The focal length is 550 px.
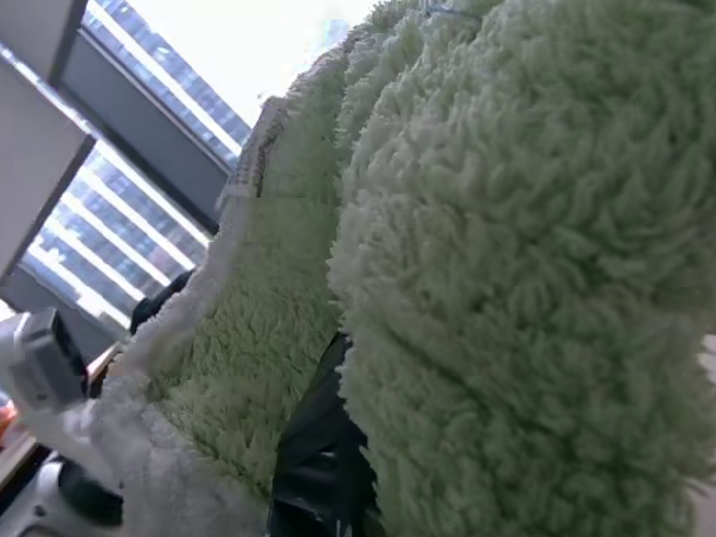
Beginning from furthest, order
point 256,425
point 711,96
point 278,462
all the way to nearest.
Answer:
point 256,425
point 278,462
point 711,96

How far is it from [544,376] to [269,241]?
0.070 metres

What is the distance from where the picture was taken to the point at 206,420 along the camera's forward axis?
0.317 ft

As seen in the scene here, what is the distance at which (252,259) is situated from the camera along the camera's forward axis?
0.360ft

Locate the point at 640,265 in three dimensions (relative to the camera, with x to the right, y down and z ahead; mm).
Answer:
(26, 0, 49)

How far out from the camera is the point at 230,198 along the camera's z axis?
0.115 metres

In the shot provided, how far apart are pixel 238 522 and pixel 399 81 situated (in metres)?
0.070

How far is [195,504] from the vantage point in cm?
8.8

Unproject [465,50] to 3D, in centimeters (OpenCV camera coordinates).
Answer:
(1.2, -2.4, 6.1)

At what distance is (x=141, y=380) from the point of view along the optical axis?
0.110 meters

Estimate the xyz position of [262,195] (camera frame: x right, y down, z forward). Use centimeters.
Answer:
(-1.9, -1.5, 11.1)

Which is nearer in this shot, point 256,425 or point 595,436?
point 595,436

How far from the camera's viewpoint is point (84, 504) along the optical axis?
261 mm

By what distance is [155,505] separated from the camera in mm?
90

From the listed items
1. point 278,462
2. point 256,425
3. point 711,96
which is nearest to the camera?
point 711,96

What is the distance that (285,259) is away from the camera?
4.24 inches

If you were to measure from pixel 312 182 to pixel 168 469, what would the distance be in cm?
5.7

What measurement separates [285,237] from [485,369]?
0.062 m

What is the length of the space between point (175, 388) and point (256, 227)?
0.035m

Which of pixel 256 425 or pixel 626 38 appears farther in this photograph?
pixel 256 425

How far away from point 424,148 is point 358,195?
11 millimetres

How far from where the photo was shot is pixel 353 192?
0.069 metres

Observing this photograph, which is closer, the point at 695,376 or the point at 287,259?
the point at 695,376
